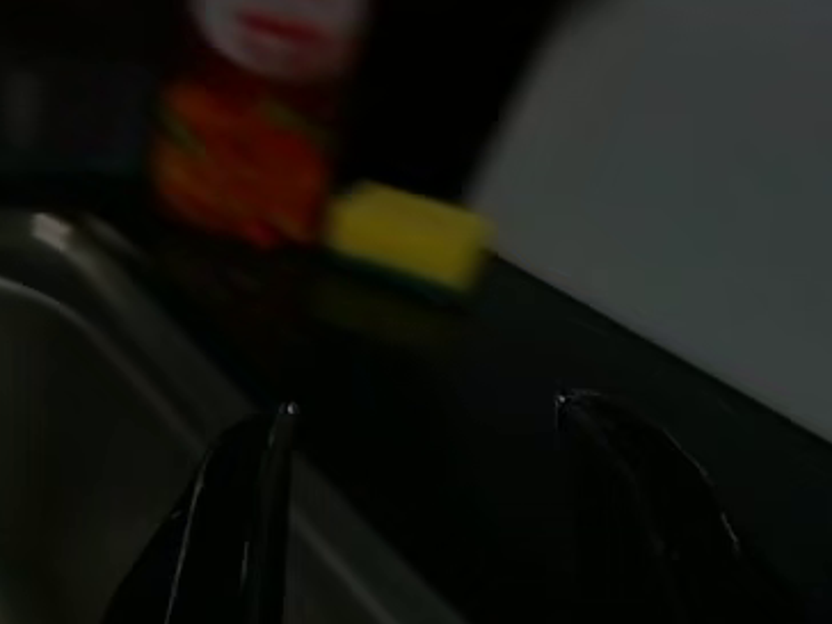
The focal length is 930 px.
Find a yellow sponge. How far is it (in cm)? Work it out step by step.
Location: (426, 241)
Edge pixels: (332, 210), (480, 259)
Span in pixels = sqrt((480 - 332)^2 + (259 - 210)^2) = 156 px
Physical span: about 7.8 cm
Distance = focal length * physical span / span in pixels = 930 * 7.8 / 156 = 46.5 cm
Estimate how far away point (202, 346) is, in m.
0.370
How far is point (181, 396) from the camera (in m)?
0.363
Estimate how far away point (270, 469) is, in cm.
9.0
